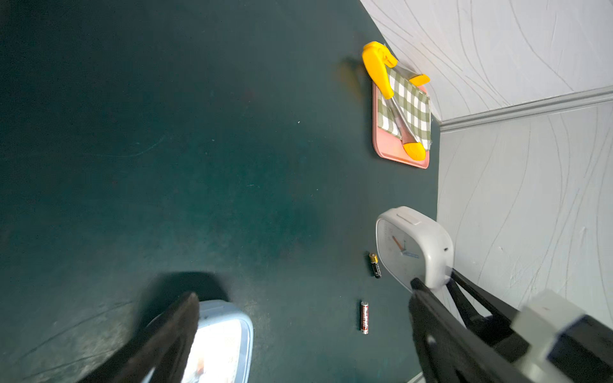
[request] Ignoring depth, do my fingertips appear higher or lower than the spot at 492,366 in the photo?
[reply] Higher.
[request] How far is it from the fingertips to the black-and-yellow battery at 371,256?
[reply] 347 millimeters.
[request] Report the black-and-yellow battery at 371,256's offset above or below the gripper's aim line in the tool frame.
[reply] Down: 207 millimeters.
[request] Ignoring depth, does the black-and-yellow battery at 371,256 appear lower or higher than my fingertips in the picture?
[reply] Higher.
